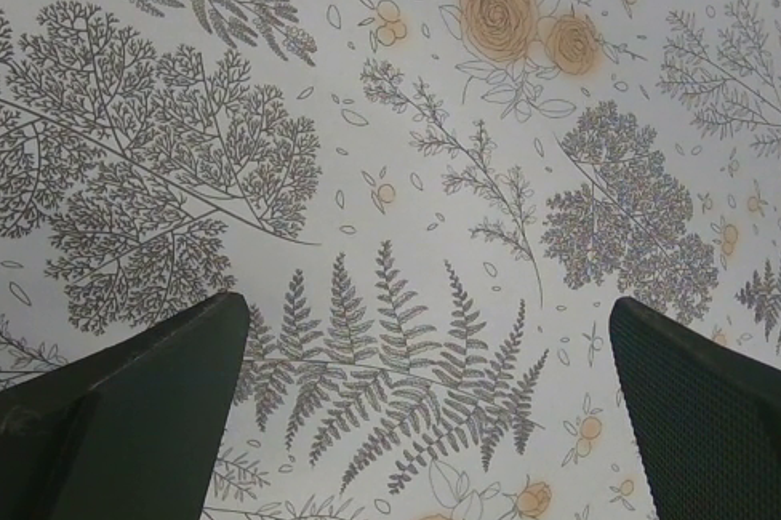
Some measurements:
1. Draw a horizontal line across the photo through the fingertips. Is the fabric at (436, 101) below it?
No
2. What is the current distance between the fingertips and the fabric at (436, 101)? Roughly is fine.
Approx. 13 centimetres
